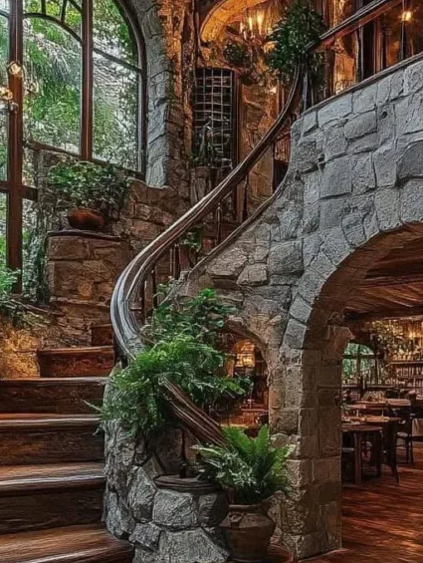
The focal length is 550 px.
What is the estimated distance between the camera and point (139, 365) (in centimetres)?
191

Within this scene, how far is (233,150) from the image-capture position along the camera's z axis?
746 centimetres

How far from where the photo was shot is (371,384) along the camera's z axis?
12.4m

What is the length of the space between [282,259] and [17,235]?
9.12 ft

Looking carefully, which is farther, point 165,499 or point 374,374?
point 374,374

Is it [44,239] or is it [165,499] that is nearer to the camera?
[165,499]

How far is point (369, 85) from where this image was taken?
3940 mm

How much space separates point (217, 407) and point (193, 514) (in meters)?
0.47

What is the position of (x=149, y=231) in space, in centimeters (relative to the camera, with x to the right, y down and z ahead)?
(-70, -54, 663)

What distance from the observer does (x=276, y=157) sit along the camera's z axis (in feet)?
24.1

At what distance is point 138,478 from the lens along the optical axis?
1.92 m

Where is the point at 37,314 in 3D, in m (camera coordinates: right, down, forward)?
(-1.54, 0.31, 5.06)

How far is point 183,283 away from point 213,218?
215 cm

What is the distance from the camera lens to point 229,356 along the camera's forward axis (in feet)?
8.07

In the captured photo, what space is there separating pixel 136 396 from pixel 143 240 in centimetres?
477

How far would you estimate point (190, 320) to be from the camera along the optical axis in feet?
9.18

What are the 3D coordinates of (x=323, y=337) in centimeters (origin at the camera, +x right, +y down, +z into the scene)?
(87, 44, 421)

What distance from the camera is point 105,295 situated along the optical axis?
220 inches

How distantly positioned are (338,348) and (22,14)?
4.65 metres

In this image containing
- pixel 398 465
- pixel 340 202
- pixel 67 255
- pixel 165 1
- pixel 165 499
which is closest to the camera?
pixel 165 499

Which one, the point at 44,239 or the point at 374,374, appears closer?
the point at 44,239

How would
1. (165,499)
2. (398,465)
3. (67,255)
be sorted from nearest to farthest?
1. (165,499)
2. (67,255)
3. (398,465)

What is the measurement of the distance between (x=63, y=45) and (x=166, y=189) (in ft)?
5.86
